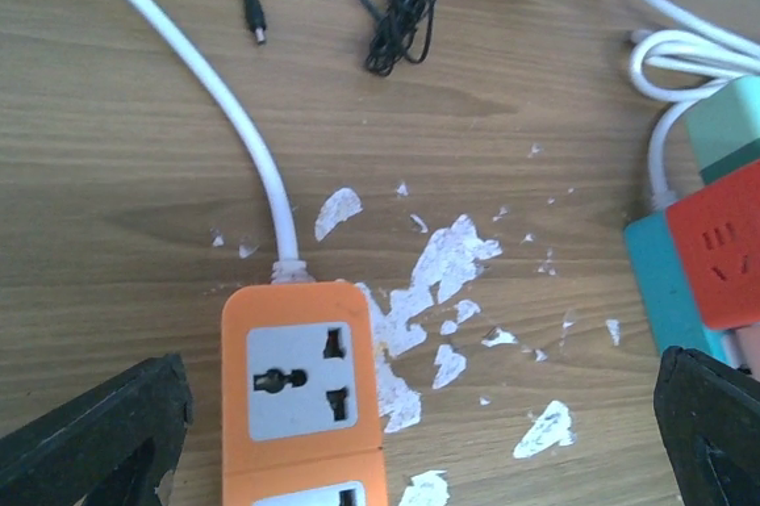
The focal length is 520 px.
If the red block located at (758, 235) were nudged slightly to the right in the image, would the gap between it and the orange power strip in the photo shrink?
no
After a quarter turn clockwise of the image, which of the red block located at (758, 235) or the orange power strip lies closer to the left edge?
the orange power strip
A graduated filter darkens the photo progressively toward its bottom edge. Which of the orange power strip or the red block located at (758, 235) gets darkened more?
the orange power strip
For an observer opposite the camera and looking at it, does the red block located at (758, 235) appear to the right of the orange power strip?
no
